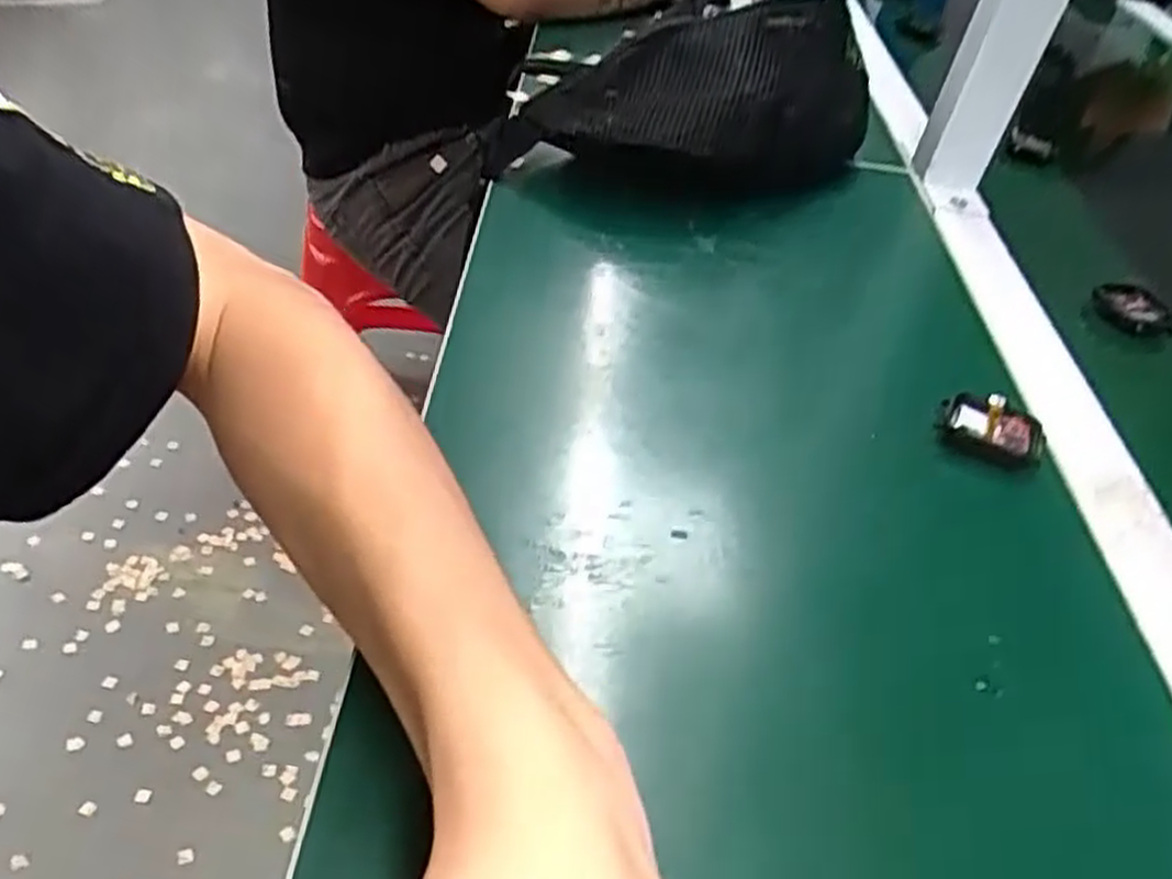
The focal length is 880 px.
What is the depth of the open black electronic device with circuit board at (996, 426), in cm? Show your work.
Endpoints: (939, 409), (1044, 444)
True span: about 5.4 cm
Apparent span = sqrt((1044 - 939)^2 + (444 - 409)^2) = 111 px
Depth = focal length * true span / apparent span = 880 * 5.4 / 111 = 42.8 cm
